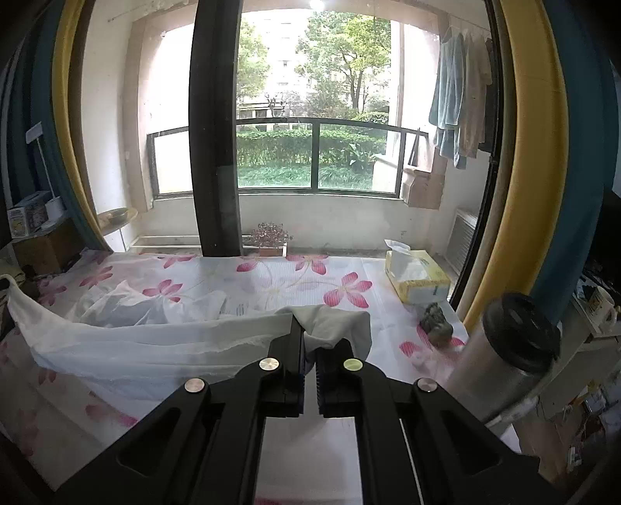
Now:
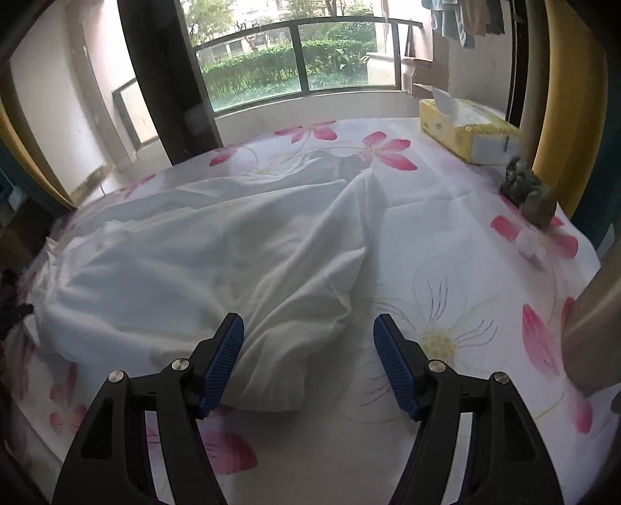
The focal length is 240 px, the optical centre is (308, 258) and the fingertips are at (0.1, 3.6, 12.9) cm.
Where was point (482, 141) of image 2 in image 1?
[415, 290]
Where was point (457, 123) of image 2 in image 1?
[400, 278]
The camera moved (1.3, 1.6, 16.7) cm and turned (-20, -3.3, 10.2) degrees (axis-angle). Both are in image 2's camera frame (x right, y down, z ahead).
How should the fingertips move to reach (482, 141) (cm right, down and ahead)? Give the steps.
Same point in image 1: (415, 290)
Lens distortion: too large to triangulate
Estimated depth: about 17.6 cm
Right of the camera: about 17.9 cm
Down from the camera: about -12.0 cm
From the fingertips = (right, down, depth) - fingertips = (17.9, -12.0, 17.6) - (0.1, 3.6, 12.9) = (17.8, -15.6, 4.7) cm
Between the fingers? no
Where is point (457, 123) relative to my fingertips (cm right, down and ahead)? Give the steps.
Same point in image 1: (400, 278)
Lens distortion: too large to triangulate
Estimated depth: about 18.3 cm
Right of the camera: about 15.3 cm
Down from the camera: about -13.9 cm
From the fingertips = (right, down, depth) - fingertips = (15.3, -13.9, 18.3) - (0.1, 3.6, 12.9) = (15.2, -17.5, 5.4) cm
Between the fingers? no
